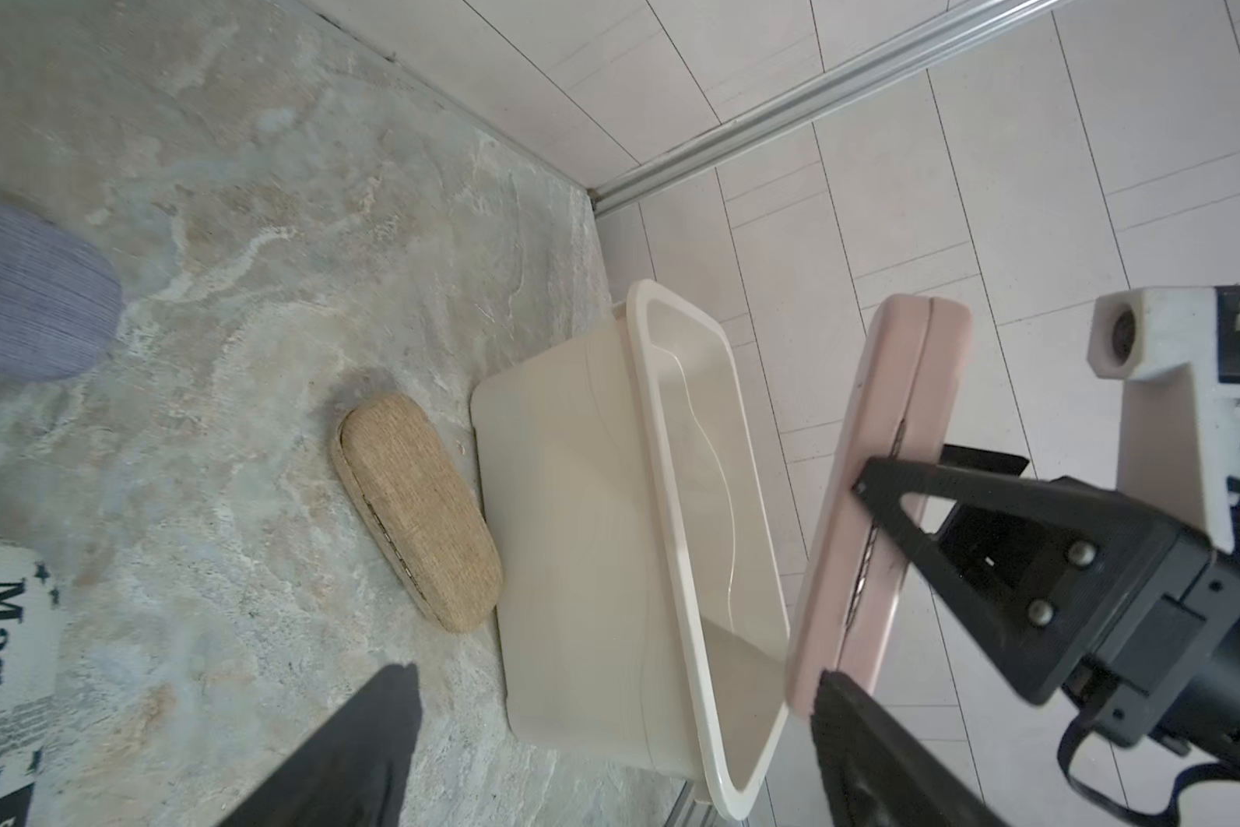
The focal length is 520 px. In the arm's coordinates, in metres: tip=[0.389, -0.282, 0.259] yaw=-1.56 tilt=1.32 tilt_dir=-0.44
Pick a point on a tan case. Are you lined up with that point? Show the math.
Tan case: pixel (408, 490)
Where the gripper would land, going straight down: (66, 717)
Offset right in the image ≈ 0.101 m
Offset up in the image ≈ 0.116 m
Image right, in the arm's axes = (cos(yaw), sin(yaw)) = (cos(-1.56), sin(-1.56)) = (0.011, -1.000)
Image up, in the arm's axes = (-sin(yaw), cos(yaw)) = (1.000, 0.011)
Move = offset right × image right + offset up × image up = 0.101 × (0.011, -1.000) + 0.116 × (1.000, 0.011) = (0.117, -0.100) m
New position = tip + move = (0.389, -0.282) + (0.117, -0.100) = (0.506, -0.382) m
Length of the move = √(0.117² + (-0.100)²) = 0.154 m
Lined up (within 0.02 m)? 0.154 ≥ 0.02, so no
